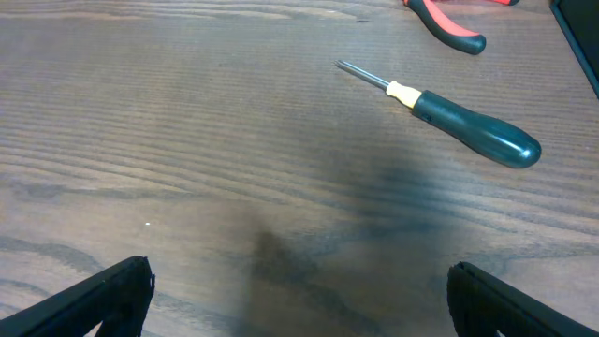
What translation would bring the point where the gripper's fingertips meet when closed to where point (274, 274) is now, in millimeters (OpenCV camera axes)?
(-15, 27, 79)

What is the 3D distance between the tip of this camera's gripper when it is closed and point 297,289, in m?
0.08

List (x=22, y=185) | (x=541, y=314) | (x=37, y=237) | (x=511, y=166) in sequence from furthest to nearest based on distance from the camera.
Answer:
(x=22, y=185), (x=37, y=237), (x=511, y=166), (x=541, y=314)

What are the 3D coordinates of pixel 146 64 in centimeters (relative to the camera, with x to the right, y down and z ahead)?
(-14.2, -9.6, 27.6)

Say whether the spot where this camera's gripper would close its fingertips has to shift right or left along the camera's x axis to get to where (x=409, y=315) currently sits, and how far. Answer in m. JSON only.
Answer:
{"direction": "right", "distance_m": 0.057}

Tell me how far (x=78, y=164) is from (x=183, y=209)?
103mm

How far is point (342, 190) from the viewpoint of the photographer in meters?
0.19

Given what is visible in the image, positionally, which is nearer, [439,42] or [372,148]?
[372,148]

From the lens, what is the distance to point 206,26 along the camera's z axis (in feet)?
0.95

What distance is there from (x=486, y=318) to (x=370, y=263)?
0.10 meters

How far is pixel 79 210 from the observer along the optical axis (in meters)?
0.21

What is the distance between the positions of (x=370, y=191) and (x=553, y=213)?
0.10m

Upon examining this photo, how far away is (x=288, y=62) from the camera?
0.25 metres

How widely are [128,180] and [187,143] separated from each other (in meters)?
0.05

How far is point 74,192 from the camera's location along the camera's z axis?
0.22m

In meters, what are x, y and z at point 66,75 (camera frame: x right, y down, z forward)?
(-0.222, -0.089, 0.284)

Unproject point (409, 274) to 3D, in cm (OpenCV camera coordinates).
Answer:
(5.9, 5.7, 16.5)

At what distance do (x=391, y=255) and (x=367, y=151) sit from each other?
6.9cm

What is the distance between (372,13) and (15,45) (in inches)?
14.46

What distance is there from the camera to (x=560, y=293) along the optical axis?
15.2 cm

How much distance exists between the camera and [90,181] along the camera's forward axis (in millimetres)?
223

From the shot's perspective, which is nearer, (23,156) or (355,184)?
(355,184)

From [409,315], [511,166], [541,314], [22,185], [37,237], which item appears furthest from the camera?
[22,185]

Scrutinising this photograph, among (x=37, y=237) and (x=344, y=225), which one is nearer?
(x=344, y=225)

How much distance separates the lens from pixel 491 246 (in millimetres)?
166

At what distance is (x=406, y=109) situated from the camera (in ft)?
0.70

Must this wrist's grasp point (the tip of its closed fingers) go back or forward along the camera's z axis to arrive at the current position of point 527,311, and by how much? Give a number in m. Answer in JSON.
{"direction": "back", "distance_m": 0.032}
